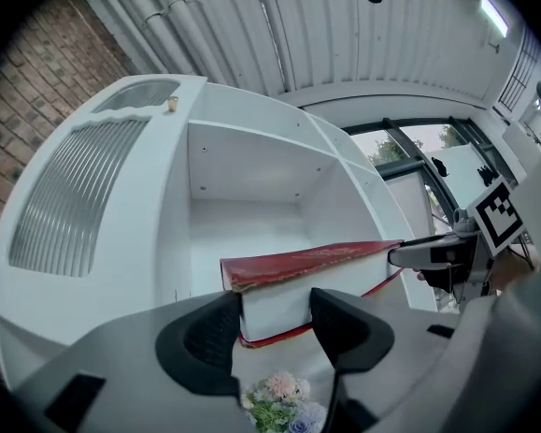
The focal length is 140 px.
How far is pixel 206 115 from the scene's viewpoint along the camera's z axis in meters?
0.453

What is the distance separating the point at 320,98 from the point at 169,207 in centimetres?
178.2

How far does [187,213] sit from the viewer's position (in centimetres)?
31.6

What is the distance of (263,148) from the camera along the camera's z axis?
0.307m

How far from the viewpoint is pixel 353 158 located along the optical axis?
0.621 meters

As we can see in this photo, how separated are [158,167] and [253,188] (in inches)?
12.08

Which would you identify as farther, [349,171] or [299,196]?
[299,196]

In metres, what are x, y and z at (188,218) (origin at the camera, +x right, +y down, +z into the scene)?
(-0.210, 0.003, 0.333)

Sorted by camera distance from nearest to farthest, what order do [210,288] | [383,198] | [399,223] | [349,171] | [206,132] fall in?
[206,132] → [210,288] → [349,171] → [399,223] → [383,198]

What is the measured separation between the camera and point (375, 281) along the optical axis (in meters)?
0.119

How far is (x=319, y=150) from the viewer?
35.2 centimetres

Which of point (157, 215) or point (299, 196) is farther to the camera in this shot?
point (299, 196)

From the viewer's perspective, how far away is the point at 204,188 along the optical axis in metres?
0.375

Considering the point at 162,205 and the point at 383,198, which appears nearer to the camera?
the point at 162,205

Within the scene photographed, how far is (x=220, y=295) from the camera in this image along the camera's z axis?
76 millimetres

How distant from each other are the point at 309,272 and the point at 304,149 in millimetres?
325

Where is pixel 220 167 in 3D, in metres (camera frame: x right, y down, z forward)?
(-0.121, -0.119, 0.328)

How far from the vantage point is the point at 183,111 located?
0.652 ft

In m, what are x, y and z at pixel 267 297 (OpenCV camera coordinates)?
(-0.002, 0.052, 0.083)

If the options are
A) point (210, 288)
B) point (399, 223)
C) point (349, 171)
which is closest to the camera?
point (210, 288)

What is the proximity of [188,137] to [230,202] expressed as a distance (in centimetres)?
24.1

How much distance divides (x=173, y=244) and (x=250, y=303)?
0.146 meters

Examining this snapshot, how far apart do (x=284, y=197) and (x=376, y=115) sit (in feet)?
6.816
